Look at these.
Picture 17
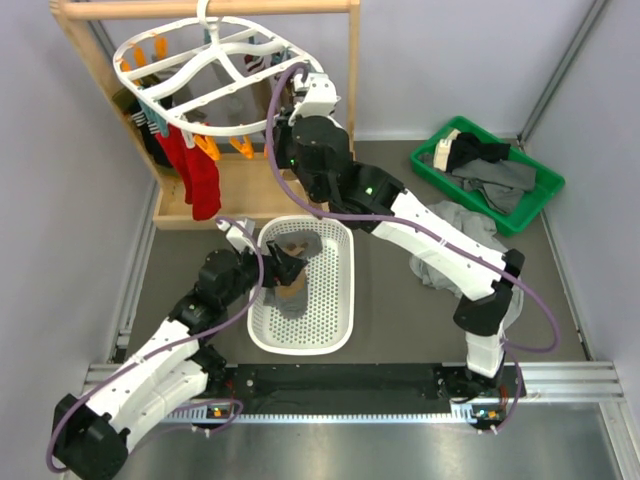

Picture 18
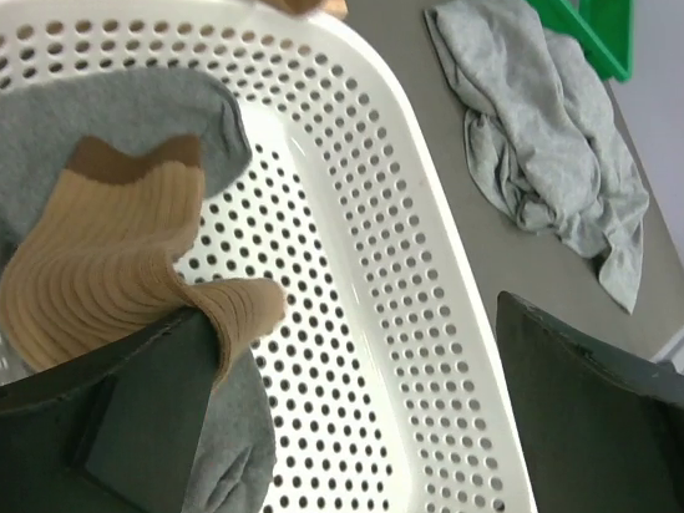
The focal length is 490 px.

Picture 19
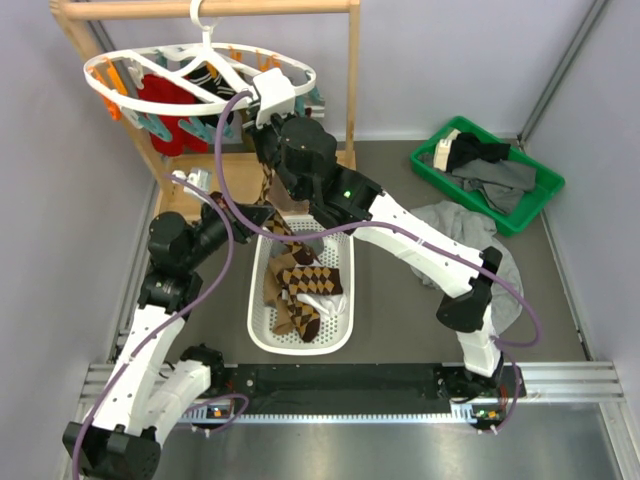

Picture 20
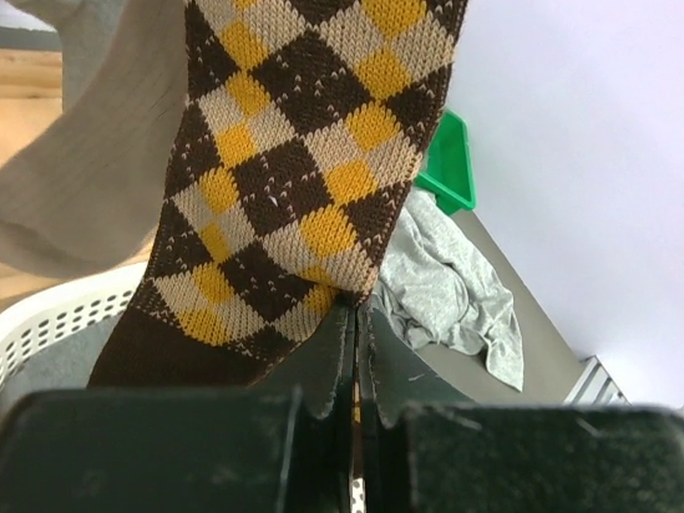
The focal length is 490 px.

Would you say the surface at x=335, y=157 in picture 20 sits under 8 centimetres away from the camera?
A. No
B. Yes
A.
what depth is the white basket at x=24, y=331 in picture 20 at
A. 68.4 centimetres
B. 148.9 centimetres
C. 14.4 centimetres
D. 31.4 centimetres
D.
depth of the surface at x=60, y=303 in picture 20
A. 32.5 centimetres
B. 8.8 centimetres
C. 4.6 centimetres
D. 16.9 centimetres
A.
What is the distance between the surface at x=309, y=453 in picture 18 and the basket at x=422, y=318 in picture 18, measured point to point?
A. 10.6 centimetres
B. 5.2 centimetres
A.
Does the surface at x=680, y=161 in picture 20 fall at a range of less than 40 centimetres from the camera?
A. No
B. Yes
A.
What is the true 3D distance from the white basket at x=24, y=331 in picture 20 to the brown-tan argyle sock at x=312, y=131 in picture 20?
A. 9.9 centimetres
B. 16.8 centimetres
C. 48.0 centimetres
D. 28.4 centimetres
D.
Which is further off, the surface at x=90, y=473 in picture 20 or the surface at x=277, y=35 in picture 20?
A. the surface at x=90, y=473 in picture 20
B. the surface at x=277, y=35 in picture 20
B.
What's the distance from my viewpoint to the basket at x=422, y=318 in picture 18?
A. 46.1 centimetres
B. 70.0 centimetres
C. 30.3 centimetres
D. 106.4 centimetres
C.
